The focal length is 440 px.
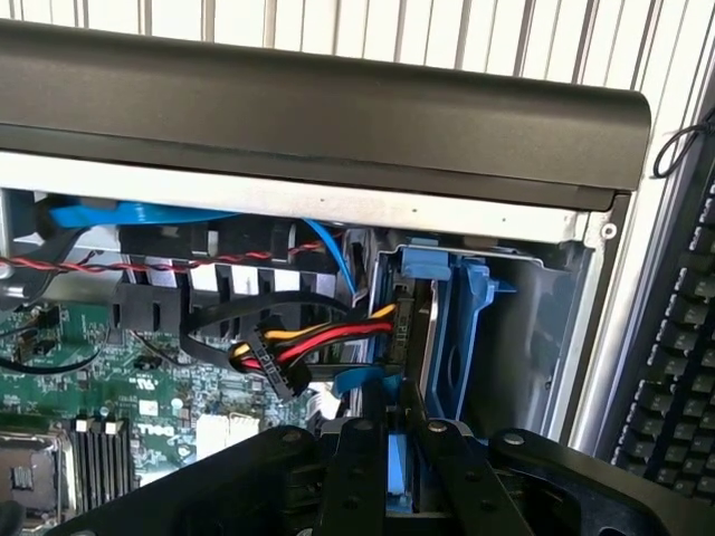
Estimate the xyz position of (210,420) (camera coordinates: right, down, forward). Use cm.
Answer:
(-10.7, 10.8, 31.9)

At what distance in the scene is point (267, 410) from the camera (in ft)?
1.063

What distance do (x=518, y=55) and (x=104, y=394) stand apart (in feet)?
1.228

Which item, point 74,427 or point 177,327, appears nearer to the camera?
point 177,327

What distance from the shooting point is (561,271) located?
0.518ft

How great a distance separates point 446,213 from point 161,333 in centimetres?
24.6

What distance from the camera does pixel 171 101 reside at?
0.127 meters

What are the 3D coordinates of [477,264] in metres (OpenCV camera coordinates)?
(0.047, -0.003, 0.172)

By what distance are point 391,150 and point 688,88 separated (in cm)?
27.6

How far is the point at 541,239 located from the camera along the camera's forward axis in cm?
13.9

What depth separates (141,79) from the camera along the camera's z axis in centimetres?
12.7

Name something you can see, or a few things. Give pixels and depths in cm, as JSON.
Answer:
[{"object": "black keyboard", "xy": [682, 403], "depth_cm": 31.0}, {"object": "disk", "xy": [416, 336], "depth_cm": 16.9}]

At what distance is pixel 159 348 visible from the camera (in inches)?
12.25

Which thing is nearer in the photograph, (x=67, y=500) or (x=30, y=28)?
(x=30, y=28)

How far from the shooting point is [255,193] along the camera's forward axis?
0.442 feet

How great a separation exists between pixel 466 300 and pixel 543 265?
0.142 ft

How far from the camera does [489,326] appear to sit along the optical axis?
0.728 feet
